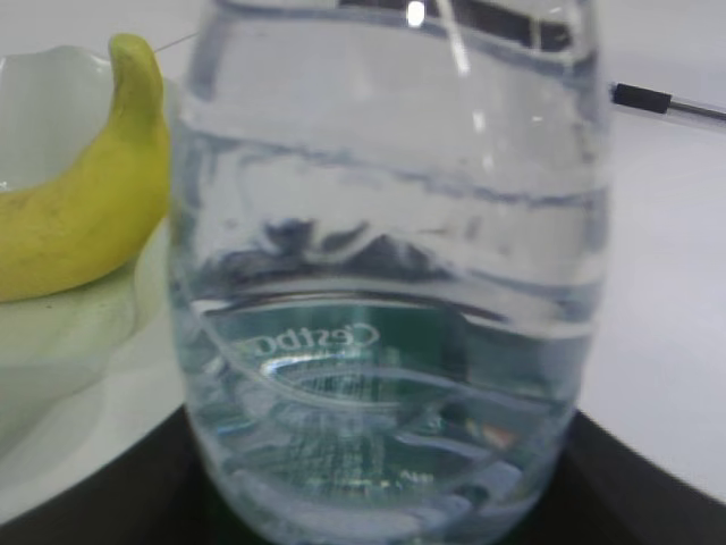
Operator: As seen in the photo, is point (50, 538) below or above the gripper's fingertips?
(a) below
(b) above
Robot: a
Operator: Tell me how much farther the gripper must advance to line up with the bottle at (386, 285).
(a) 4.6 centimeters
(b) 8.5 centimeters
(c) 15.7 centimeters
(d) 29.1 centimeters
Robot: b
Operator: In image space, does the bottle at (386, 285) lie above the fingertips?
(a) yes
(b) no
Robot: a
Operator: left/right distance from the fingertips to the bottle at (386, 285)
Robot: 0.6 centimeters to the right
